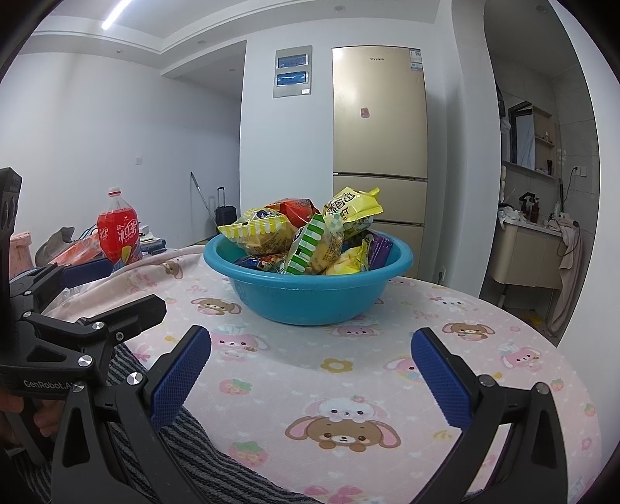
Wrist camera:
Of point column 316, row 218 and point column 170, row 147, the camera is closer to point column 316, row 218.
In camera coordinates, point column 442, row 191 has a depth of 1.57 metres.
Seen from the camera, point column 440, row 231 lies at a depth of 1.66 metres.
